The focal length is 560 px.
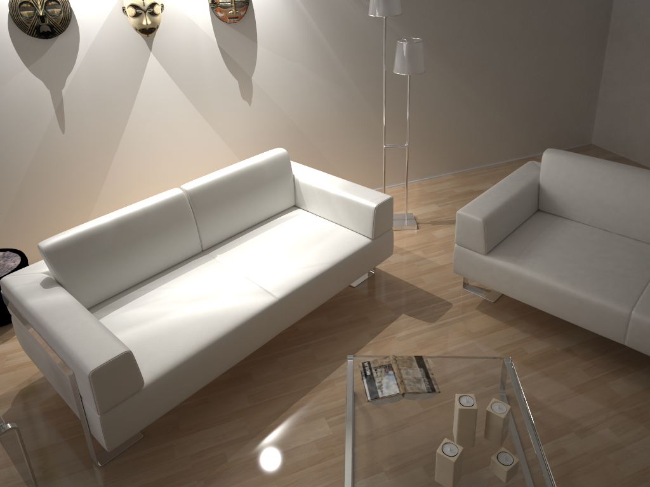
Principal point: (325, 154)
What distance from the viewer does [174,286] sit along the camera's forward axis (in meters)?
2.67

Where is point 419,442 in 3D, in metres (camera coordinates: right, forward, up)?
(0.34, 2.00, -1.04)

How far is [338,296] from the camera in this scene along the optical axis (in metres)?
3.21

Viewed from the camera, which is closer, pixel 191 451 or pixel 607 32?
pixel 191 451

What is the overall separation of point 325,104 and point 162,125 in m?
1.15

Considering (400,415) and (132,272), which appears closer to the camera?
(400,415)

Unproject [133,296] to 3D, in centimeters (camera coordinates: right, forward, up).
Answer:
(-90, 262, -67)

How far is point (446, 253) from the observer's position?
3.58 meters

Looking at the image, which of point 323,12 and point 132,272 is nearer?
point 132,272

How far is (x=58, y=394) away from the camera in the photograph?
8.54 feet

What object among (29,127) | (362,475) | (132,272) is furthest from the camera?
(29,127)

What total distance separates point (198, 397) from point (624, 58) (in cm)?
426

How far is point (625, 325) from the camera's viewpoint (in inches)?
96.7

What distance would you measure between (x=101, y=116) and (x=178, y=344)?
1.75 m

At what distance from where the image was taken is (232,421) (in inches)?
95.4

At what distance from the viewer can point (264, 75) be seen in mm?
3790

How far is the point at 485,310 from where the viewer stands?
10.00 ft

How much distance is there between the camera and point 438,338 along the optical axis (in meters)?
2.86

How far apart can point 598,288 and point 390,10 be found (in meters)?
1.86

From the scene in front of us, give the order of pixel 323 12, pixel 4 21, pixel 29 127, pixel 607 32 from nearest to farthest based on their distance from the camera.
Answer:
pixel 4 21, pixel 29 127, pixel 323 12, pixel 607 32

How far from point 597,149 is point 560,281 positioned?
9.42 ft

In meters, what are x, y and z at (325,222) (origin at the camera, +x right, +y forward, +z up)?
(0.01, 3.22, -0.39)

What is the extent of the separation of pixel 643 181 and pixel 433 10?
75.6 inches
